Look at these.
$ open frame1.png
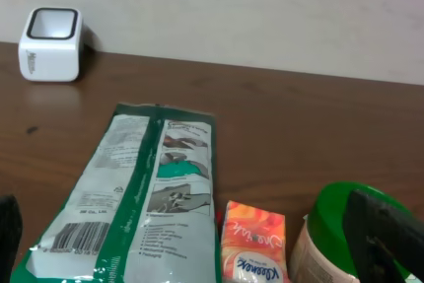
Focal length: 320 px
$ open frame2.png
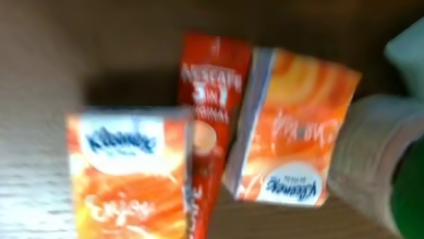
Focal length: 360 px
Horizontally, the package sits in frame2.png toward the left.
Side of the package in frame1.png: left.
